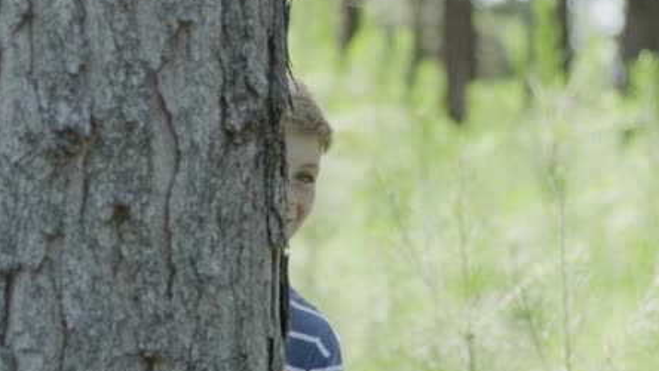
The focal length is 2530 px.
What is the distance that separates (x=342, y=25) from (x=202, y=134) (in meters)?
22.0

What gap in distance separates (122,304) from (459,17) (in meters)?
21.1

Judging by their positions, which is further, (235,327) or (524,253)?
(524,253)

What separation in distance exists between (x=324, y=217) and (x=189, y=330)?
6846mm

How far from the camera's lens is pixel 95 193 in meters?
2.96

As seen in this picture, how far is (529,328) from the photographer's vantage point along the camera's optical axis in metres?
5.24

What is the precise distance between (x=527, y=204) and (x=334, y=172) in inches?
33.2

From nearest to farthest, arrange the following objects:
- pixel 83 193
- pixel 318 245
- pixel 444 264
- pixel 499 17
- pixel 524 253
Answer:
pixel 83 193 → pixel 444 264 → pixel 524 253 → pixel 318 245 → pixel 499 17

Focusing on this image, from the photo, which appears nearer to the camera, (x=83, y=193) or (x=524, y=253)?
(x=83, y=193)

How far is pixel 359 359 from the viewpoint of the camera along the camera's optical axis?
7.61 meters

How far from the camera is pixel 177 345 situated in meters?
3.01

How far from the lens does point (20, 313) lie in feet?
9.74

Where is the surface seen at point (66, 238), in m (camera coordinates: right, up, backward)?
(-0.31, -0.06, -2.96)

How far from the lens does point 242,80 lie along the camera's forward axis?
3.11 m

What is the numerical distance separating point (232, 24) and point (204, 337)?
387 mm

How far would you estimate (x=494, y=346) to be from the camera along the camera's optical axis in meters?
5.36

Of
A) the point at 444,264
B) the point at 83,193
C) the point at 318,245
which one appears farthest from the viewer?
the point at 318,245

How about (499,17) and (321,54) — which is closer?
(321,54)

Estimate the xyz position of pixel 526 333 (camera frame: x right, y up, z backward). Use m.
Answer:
(0.41, -0.31, -5.29)

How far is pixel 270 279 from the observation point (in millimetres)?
3223

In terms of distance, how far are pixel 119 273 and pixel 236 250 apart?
205 mm

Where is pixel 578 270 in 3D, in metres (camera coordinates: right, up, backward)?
(0.50, -0.17, -5.11)

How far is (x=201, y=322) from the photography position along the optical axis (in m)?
3.05
